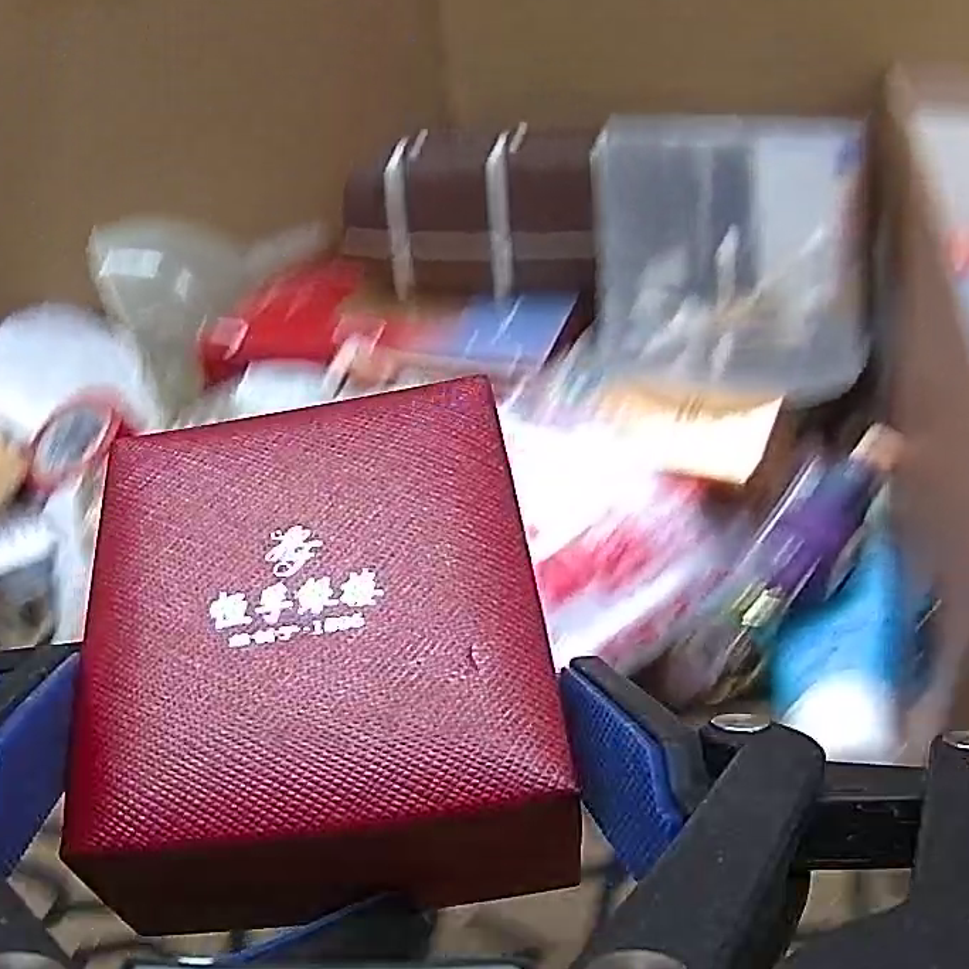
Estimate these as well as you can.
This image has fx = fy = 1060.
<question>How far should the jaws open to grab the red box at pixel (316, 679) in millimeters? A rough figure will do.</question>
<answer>59</answer>
